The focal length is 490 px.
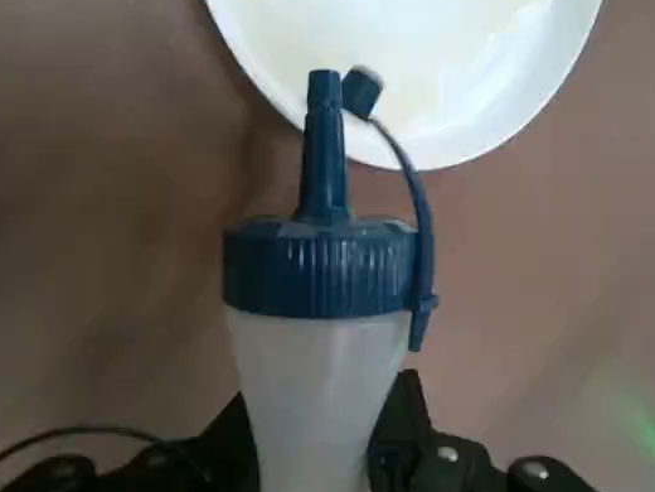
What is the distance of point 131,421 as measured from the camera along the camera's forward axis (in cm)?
20.4

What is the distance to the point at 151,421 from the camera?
0.683 ft

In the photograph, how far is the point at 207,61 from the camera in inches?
6.70

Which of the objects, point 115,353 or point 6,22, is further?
point 115,353

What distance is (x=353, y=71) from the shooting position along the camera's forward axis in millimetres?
182

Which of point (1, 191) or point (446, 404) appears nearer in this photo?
point (1, 191)

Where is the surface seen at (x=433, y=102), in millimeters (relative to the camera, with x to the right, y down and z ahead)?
(46, -61, 205)

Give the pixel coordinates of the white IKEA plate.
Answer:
(433, 33)

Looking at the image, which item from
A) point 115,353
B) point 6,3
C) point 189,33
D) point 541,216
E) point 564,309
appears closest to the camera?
point 6,3

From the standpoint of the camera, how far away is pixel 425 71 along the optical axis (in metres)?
0.201

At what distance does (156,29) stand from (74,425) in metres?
0.150

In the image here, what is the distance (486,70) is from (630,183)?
0.498 ft

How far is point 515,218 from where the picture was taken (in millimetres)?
260

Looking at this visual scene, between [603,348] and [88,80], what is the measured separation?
0.360m

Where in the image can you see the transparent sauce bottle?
(314, 375)

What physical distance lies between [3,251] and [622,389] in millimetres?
422

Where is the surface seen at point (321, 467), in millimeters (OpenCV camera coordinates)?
(-1, 50, 111)

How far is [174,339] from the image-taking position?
20.0cm

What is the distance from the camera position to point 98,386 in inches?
7.62
